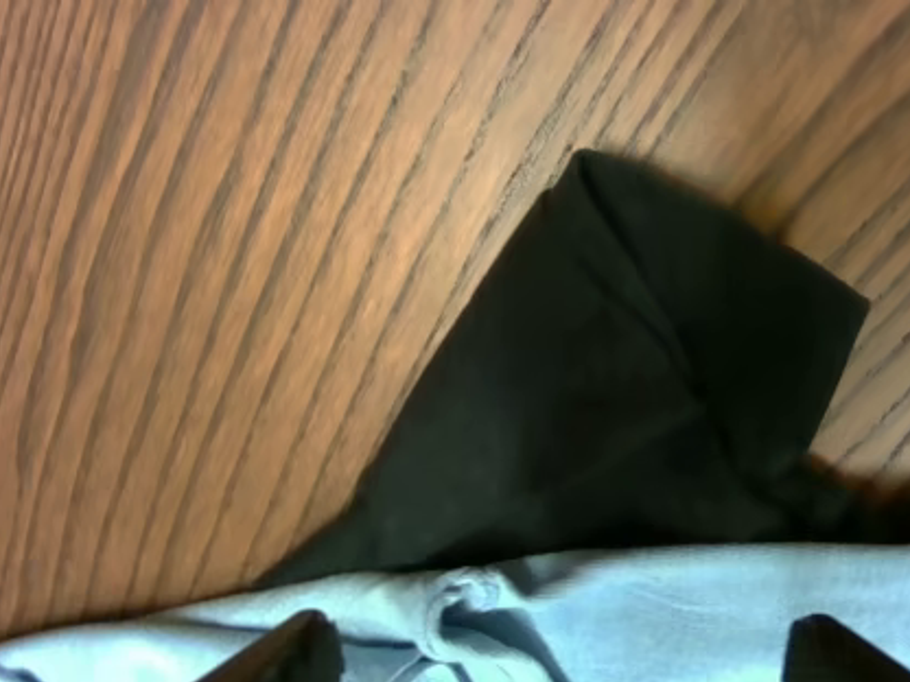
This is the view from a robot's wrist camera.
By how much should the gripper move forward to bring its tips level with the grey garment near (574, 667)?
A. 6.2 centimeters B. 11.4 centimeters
A
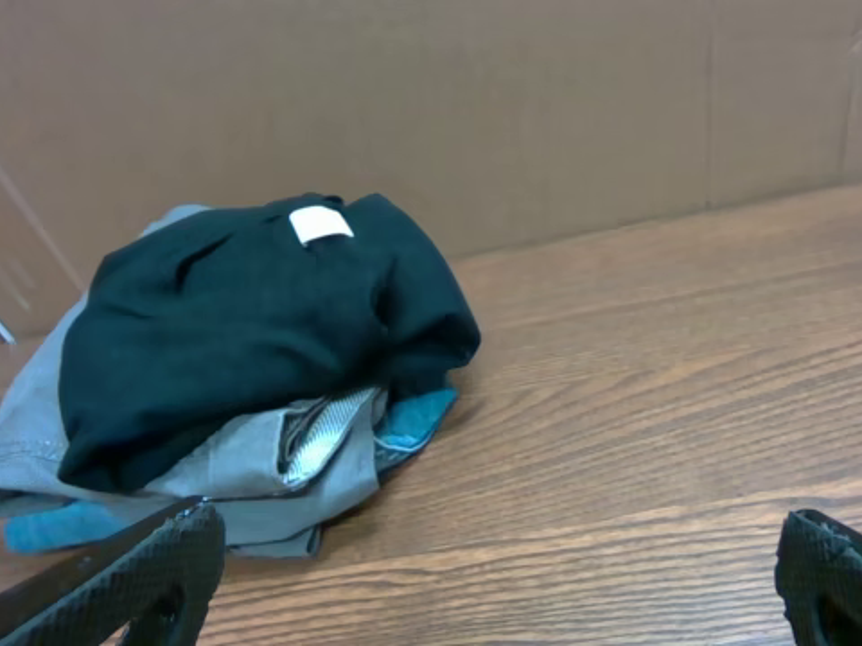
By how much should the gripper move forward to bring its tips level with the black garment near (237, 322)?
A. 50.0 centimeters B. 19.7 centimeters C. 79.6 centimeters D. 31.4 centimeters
B
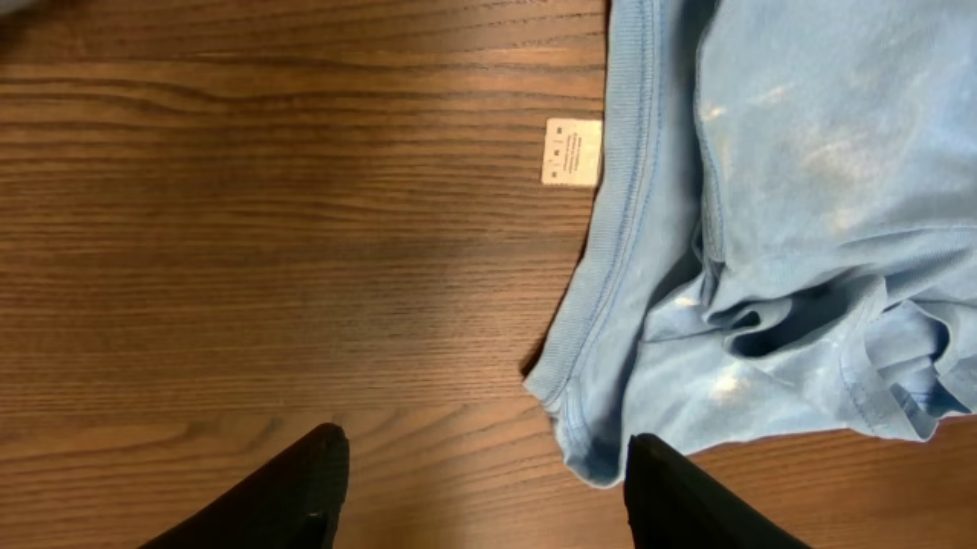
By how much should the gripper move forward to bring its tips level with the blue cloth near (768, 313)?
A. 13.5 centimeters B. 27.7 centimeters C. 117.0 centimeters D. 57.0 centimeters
A
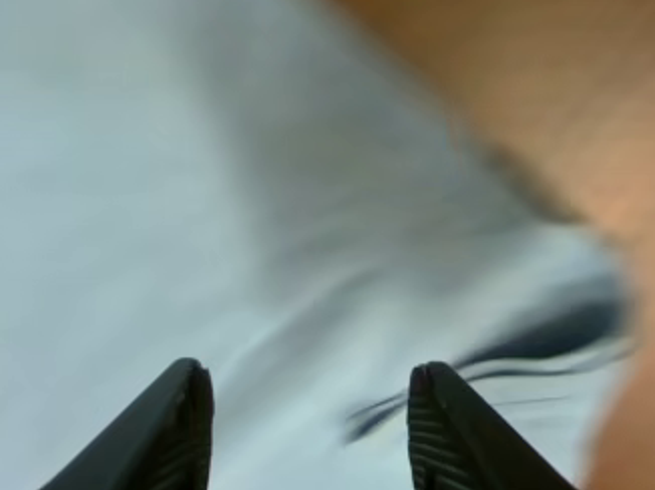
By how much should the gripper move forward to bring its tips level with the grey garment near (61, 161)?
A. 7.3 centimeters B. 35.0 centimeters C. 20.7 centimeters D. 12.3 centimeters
A
